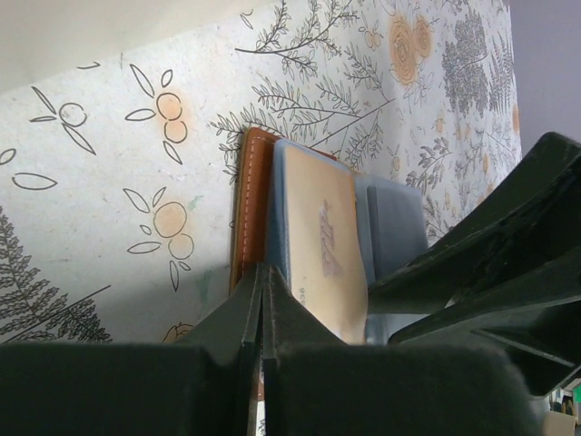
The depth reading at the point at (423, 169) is 29.1 cm.
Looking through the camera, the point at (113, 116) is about 11.0 cm away.
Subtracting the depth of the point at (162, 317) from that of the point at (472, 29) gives 26.9 cm.
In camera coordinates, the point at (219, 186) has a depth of 14.0 cm.
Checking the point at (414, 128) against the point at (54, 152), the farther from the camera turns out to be the point at (414, 128).
